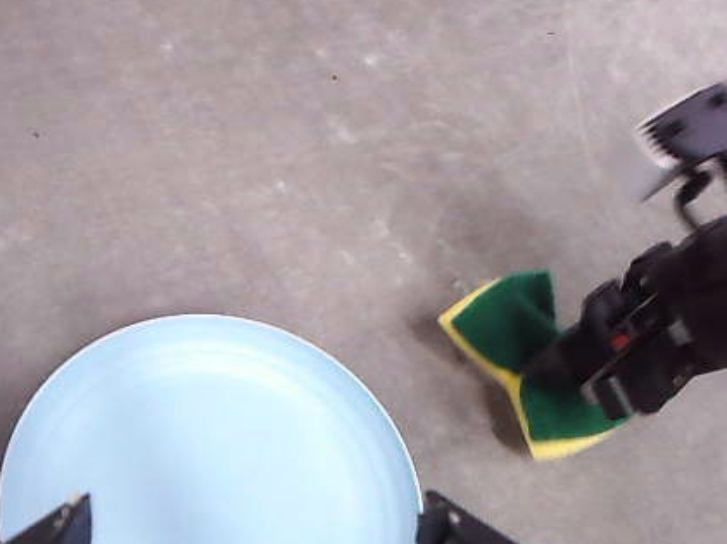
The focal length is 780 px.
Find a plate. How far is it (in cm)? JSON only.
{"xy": [246, 474], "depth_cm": 39.9}
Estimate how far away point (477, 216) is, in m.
0.547
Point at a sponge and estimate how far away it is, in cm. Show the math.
Location: (503, 325)
Edges: (487, 284), (571, 452)
Apparent span = √((571 - 487)² + (452 - 284)²) = 188 px
Real span ≈ 10.6 cm
Depth = focal length · real span / apparent span = 780 · 10.6 / 188 = 44.0 cm
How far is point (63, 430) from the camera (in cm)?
38.2
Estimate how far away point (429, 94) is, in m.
0.605
